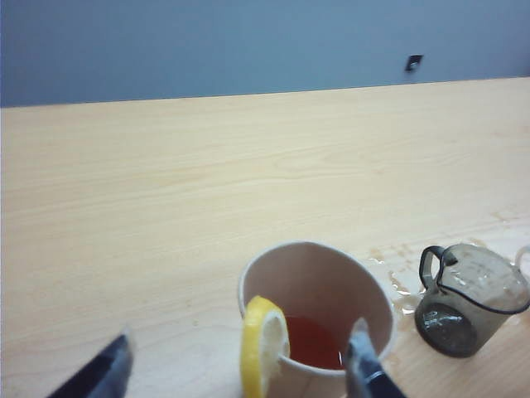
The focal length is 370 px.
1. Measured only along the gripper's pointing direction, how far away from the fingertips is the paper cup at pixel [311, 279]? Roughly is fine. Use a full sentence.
To be level with the paper cup at pixel [311, 279], the gripper must still advance 10 cm.
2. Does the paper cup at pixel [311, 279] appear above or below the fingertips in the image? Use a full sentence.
The paper cup at pixel [311, 279] appears above the fingertips in the image.
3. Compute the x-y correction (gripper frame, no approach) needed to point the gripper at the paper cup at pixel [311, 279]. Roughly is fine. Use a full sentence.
Aligning the claw with the paper cup at pixel [311, 279] in the tool frame takes 3 cm to the right and 7 cm down.
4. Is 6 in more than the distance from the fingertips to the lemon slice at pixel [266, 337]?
yes
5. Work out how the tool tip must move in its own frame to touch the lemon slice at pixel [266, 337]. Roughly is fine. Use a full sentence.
Measured from the fingertips in the end effector's frame, the lemon slice at pixel [266, 337] lies 1 cm to the right, 4 cm down and 4 cm forward.
